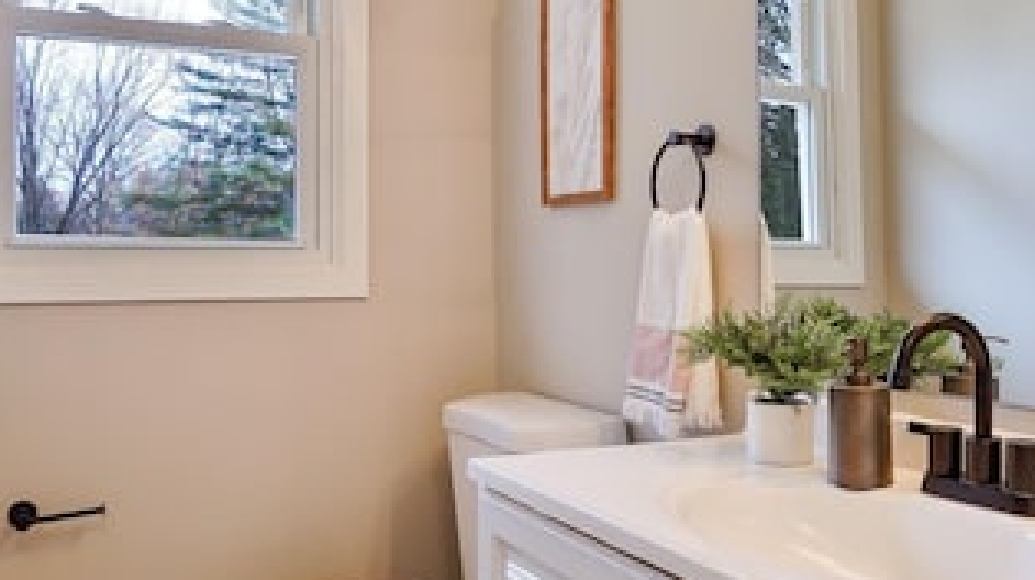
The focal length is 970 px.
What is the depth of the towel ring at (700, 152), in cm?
171.4
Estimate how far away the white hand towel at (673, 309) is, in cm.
168.2
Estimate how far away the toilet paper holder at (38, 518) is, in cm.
194.0
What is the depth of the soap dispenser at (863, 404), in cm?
126.0
